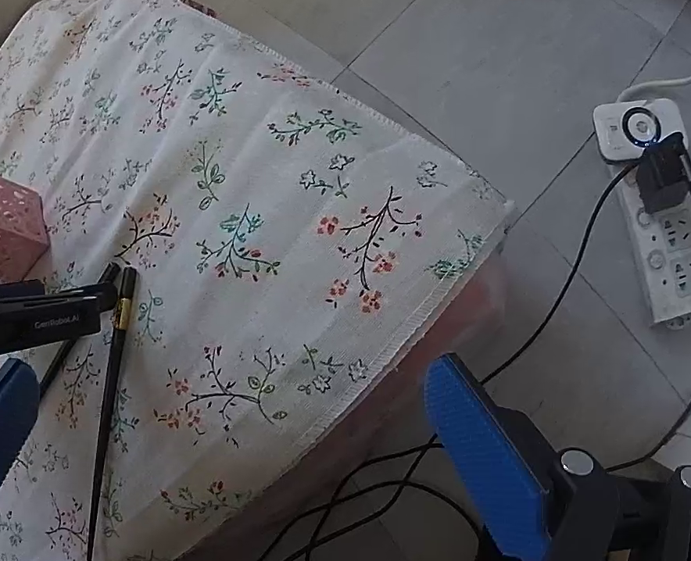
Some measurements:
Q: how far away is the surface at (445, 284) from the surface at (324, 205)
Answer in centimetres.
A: 7.5 cm
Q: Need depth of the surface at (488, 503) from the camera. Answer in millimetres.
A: 88 mm
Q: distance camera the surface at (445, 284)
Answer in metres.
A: 0.213 m
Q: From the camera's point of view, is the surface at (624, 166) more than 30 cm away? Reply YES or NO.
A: YES
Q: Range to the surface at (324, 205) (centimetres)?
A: 24.3 cm
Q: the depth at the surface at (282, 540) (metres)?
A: 0.475 m
